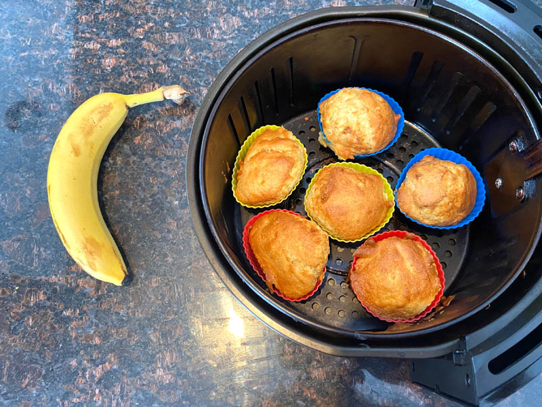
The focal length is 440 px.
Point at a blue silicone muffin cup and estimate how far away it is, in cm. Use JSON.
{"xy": [457, 161], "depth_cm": 35.2}
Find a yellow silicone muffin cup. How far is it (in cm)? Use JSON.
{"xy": [365, 171], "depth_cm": 35.8}
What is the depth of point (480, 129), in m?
0.334
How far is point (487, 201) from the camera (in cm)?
34.0
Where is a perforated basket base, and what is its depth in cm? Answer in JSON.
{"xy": [340, 256], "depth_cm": 35.3}
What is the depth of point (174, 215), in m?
0.366
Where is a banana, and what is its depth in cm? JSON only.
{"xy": [83, 180], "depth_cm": 34.5}
